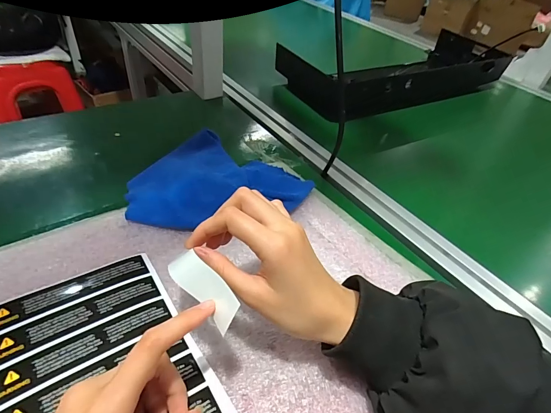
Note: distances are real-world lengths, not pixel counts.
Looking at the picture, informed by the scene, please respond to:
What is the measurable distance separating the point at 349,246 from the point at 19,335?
292 millimetres

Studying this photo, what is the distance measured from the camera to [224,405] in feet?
0.762

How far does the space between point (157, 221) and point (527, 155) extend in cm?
82.4

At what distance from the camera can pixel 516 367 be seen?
212mm

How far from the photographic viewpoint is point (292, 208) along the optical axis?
0.384m

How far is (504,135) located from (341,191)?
23.56 inches

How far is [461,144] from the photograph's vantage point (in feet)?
2.929

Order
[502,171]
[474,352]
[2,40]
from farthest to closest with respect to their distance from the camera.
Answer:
[2,40] > [502,171] > [474,352]

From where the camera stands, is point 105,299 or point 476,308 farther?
point 105,299

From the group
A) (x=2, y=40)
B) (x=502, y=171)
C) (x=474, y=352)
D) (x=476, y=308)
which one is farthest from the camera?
(x=2, y=40)

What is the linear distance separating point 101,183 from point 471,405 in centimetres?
43.3

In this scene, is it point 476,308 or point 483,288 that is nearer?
point 476,308

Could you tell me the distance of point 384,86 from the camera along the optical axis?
22.41 inches

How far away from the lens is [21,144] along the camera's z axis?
451mm

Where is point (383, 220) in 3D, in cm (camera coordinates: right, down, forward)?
(13.1, 1.8, 41.3)

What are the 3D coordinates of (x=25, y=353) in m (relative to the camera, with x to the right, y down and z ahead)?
(-0.178, 0.105, 0.241)

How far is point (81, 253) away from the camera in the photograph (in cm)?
31.1

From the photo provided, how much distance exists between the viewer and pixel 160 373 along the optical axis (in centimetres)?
21.2

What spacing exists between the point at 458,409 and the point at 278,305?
119 mm

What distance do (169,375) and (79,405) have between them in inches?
2.18

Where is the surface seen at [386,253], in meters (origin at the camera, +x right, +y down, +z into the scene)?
(0.118, 0.050, 0.360)

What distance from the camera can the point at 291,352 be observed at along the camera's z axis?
0.878 ft

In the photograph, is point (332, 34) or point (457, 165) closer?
point (457, 165)
